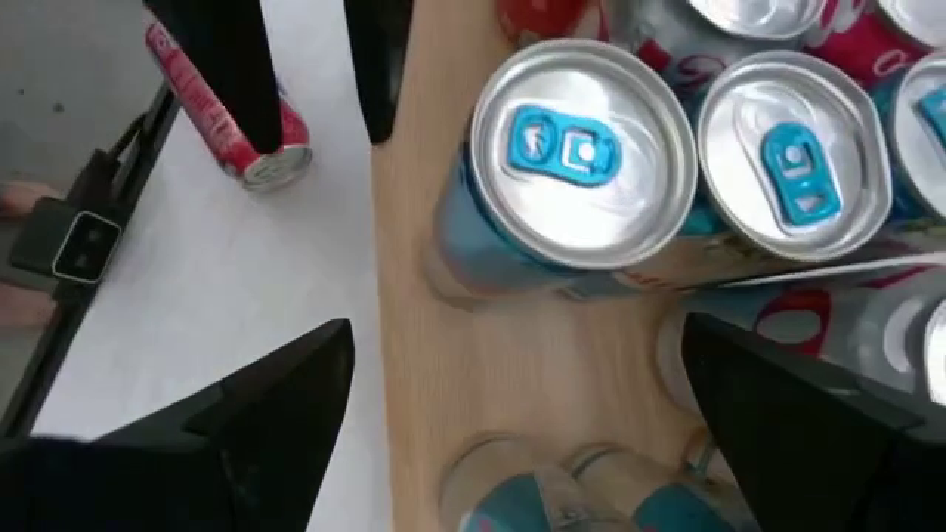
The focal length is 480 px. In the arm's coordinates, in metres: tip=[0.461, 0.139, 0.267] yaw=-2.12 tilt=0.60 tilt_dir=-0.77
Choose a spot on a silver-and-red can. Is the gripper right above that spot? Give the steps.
Silver-and-red can: at (875, 36)
Spot straight below the gripper: (456, 358)
Error right in the image ≈ 0.113 m
Error up in the image ≈ 0.094 m
Image right, in the arm's axes = (cos(yaw), sin(yaw)) = (cos(-2.12), sin(-2.12)) = (-0.522, -0.853)
Image up, in the arm's axes = (-sin(yaw), cos(yaw)) = (0.853, -0.522)
Move = error right · image right + error up · image up = 0.113 · (-0.522, -0.853) + 0.094 · (0.853, -0.522) = (0.021, -0.145) m
Target = tip + move = (0.461, 0.139) + (0.021, -0.145) = (0.482, -0.006) m
Length of the move = √(0.021² + (-0.145)²) = 0.147 m
Lined up (within 0.02 m)? 0.147 ≥ 0.02, so no
